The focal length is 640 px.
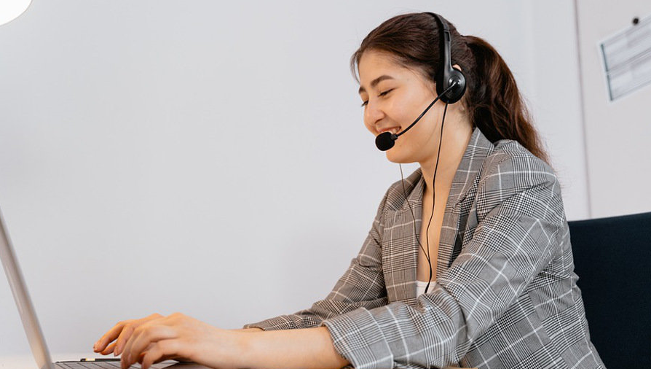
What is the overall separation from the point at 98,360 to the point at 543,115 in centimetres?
150

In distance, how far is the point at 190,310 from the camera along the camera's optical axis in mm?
1564

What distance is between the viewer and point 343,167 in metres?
1.78

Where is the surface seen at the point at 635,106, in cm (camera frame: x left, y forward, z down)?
(-83, 171, -21)

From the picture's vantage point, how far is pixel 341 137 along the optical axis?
70.6 inches

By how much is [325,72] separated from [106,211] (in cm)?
69

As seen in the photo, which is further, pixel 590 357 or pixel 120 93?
pixel 120 93

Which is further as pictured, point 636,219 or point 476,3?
point 476,3

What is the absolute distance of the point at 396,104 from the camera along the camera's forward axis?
3.94 feet

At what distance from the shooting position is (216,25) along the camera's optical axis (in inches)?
66.1

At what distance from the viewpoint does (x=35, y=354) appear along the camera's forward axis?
785 millimetres

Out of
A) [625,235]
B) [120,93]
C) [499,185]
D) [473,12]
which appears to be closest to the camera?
[499,185]

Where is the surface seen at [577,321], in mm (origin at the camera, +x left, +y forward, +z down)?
(-412, 1044, 225)

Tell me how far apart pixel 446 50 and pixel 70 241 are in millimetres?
938

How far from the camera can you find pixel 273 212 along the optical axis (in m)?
1.67

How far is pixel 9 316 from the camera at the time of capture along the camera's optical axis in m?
1.42

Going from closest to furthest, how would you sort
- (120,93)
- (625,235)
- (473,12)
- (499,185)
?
(499,185)
(625,235)
(120,93)
(473,12)

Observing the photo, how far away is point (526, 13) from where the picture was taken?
6.69 ft

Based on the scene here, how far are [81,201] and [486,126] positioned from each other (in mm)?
925

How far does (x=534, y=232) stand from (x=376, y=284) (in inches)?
16.5

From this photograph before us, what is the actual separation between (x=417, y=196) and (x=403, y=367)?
21.6 inches

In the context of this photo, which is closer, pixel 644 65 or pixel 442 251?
pixel 442 251

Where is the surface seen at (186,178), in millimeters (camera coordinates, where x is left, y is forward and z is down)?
(343, 1596, -15)
